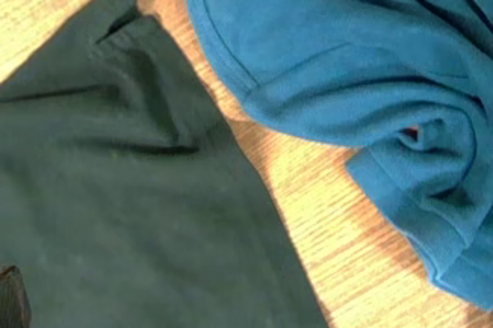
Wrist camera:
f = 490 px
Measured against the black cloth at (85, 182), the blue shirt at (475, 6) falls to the right in the image.
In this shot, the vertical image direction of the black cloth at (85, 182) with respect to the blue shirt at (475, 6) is down.
